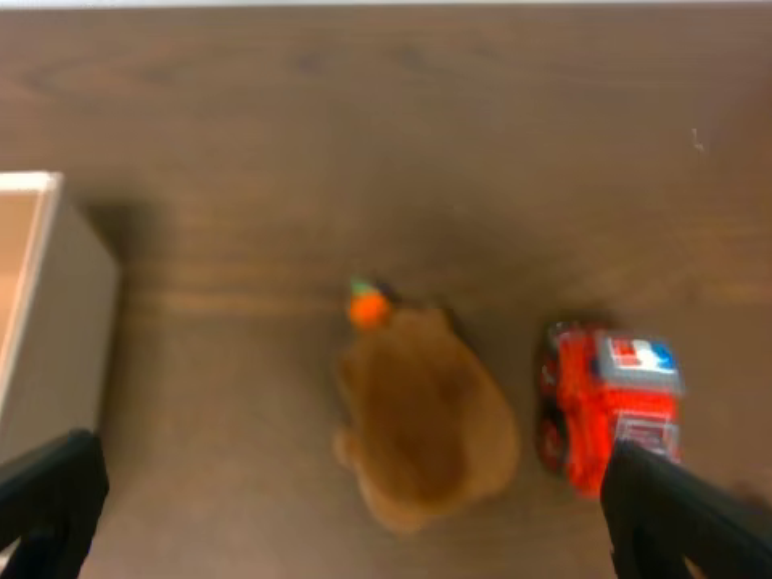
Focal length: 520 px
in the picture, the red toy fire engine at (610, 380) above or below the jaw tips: above
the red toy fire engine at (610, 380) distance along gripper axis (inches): 6.0
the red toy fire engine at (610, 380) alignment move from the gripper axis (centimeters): right: 13.4, down: 8.2
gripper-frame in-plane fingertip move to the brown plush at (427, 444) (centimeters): right: 4.1, down: 11.3
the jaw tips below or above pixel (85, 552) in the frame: above
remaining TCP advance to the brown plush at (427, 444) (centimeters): 13.8
